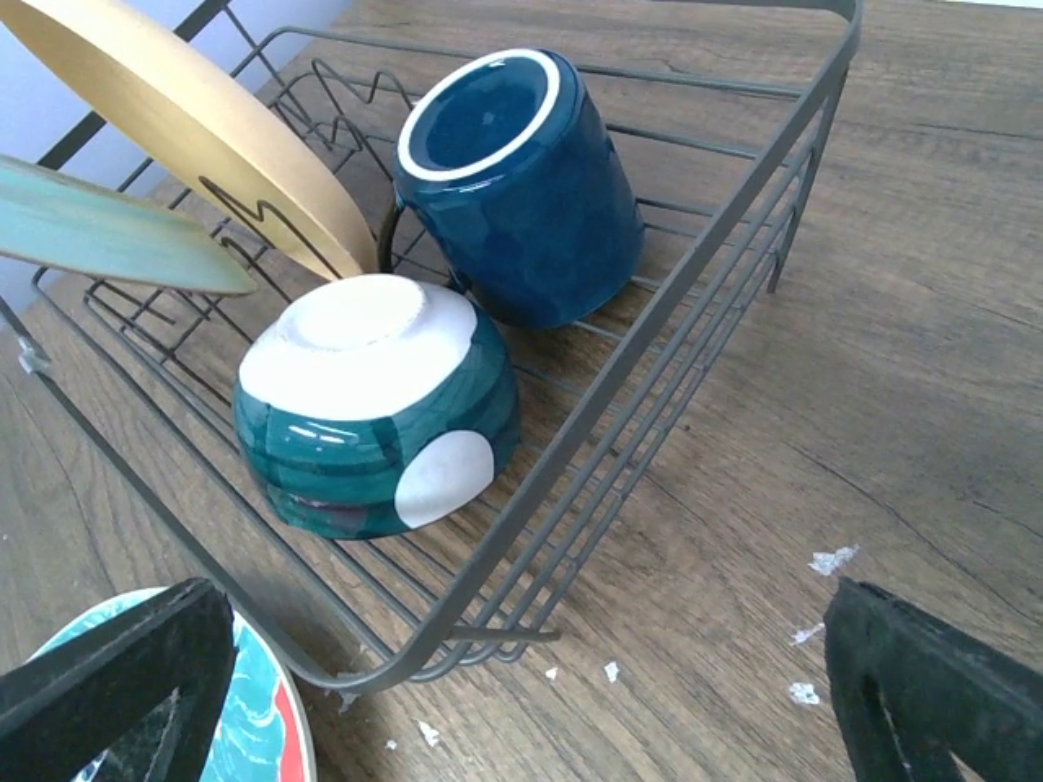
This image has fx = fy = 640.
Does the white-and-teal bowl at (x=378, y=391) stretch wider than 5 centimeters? Yes
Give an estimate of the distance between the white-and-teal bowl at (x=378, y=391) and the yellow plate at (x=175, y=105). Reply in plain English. 13.2 centimeters or so.
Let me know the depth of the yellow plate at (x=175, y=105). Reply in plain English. 22.8 centimeters.
